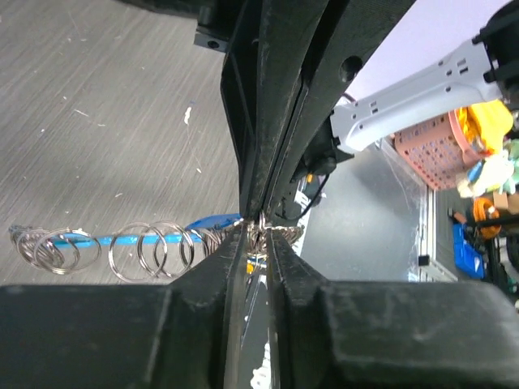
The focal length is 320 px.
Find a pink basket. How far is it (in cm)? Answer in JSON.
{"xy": [435, 147], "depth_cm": 81.2}
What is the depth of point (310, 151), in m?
0.488
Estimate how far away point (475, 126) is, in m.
0.740
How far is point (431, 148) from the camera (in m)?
0.820
